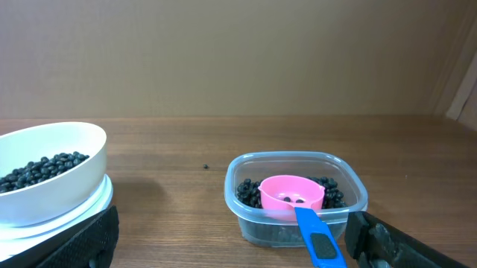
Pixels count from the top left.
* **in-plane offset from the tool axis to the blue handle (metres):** 0.067 to the right; 0.087 down
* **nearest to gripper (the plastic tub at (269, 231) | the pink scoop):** plastic tub
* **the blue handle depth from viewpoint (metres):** 0.188
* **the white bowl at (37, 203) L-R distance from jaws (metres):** 0.206 to the left
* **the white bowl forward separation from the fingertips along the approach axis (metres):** 0.122
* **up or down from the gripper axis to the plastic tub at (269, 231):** down
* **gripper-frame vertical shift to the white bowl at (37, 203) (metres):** 0.098 down
